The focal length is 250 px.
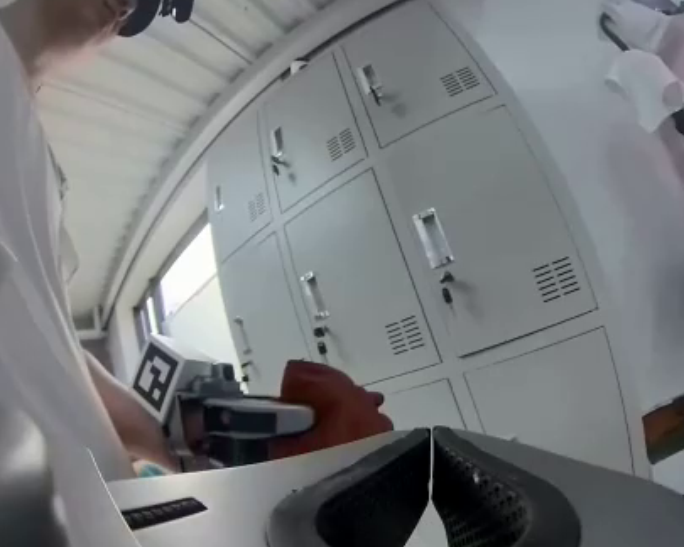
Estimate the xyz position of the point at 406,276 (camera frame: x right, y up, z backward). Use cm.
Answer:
(11.8, -0.3, -46.6)

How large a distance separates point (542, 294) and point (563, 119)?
84.2cm

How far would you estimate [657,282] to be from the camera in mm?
422

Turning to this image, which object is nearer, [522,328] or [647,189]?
[522,328]

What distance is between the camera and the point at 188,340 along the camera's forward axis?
2.432 metres

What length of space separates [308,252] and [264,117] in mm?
494

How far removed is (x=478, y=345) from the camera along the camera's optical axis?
0.378 metres

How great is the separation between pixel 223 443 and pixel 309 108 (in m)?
0.739

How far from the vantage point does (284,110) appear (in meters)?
0.719

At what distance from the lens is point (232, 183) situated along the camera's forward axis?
82.2cm

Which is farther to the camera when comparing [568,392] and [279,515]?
[568,392]

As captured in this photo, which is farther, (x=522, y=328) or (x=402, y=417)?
(x=402, y=417)

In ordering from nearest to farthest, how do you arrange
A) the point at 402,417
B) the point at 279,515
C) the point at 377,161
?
the point at 279,515 → the point at 402,417 → the point at 377,161

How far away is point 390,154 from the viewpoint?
508 millimetres

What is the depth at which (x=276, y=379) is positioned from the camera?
0.654 m

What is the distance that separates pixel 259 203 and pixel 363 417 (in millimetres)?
649

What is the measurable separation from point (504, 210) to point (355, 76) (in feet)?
1.686

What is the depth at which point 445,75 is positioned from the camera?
0.460 meters

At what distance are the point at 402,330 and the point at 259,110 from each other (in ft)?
2.661

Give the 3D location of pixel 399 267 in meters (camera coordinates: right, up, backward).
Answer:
(0.106, 0.012, -0.476)

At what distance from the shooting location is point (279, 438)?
215 mm

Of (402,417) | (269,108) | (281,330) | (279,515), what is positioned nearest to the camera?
(279,515)

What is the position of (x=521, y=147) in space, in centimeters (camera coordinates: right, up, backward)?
(29.9, 23.9, -36.2)
